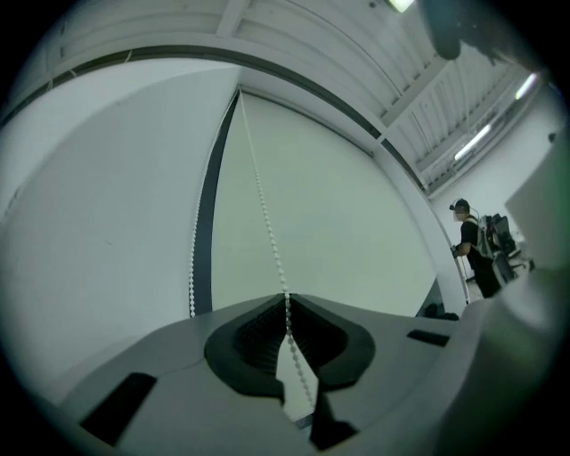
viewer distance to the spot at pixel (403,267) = 0.475 metres
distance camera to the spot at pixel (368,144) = 1.108 metres
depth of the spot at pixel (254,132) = 0.466 metres
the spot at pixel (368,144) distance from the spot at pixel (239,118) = 1.287 metres
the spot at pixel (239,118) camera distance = 0.480 metres
